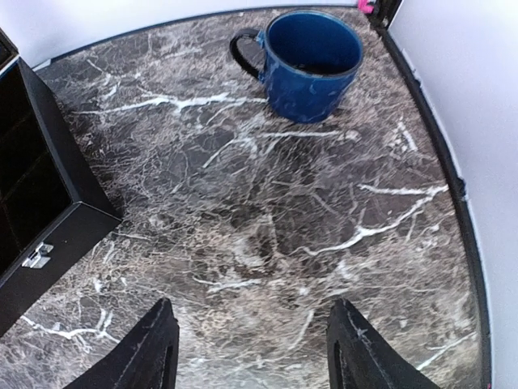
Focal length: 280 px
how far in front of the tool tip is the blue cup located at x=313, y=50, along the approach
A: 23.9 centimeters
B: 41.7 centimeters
A
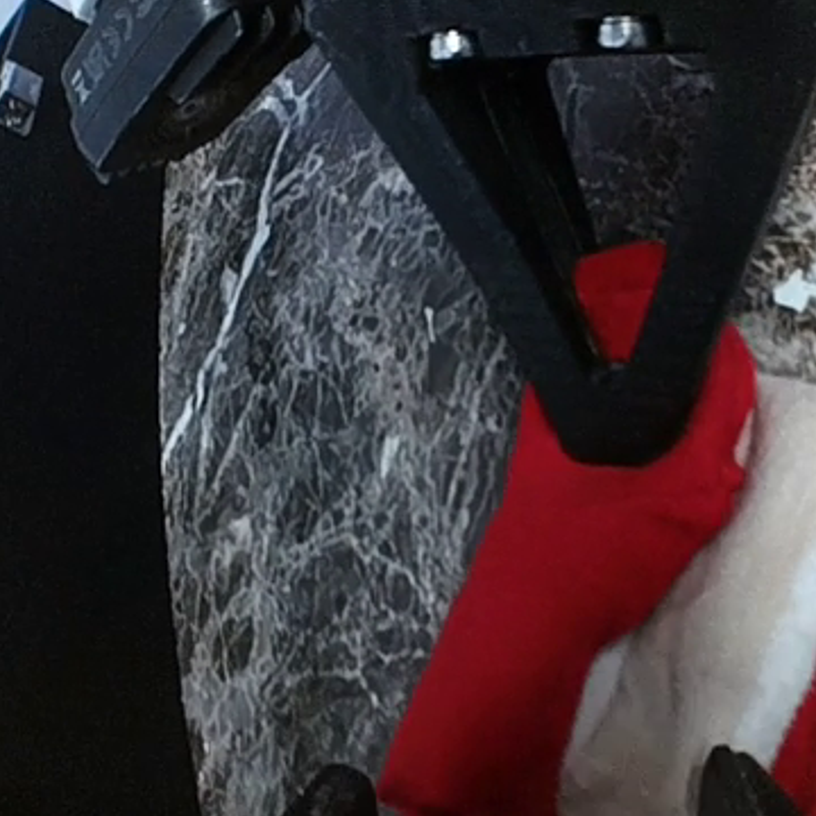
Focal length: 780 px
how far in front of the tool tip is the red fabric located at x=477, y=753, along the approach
0.9 centimeters
